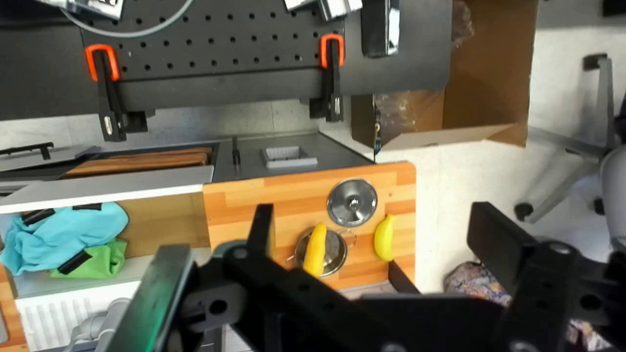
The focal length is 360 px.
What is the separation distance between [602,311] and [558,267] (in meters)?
0.023

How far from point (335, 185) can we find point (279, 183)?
0.102 metres

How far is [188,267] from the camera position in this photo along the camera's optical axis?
105mm

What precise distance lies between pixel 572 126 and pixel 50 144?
1825 mm

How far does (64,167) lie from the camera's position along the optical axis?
0.858 meters

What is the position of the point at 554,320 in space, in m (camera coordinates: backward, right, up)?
(-0.081, 0.054, -0.032)

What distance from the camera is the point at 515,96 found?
1015 millimetres

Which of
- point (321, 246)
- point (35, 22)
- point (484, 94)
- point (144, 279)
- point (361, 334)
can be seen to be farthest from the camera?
point (484, 94)

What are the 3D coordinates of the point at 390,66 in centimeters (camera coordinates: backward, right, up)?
(-48.0, 10.3, 14.7)

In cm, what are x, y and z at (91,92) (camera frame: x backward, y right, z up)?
(-41.9, -25.8, 9.9)

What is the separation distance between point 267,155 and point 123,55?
416 millimetres

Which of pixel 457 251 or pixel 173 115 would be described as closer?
pixel 173 115

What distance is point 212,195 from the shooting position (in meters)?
0.612

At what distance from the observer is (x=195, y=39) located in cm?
41.1

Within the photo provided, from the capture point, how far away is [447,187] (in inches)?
57.41

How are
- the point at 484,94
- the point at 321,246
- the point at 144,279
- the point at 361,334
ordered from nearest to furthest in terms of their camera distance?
1. the point at 361,334
2. the point at 144,279
3. the point at 321,246
4. the point at 484,94

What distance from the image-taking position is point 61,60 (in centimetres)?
40.6

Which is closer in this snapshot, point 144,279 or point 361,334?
point 361,334

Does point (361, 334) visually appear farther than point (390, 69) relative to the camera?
No

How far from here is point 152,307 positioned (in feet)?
0.292

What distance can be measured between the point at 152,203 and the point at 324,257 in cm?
34.3

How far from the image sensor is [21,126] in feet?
3.461

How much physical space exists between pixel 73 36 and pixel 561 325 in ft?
1.618
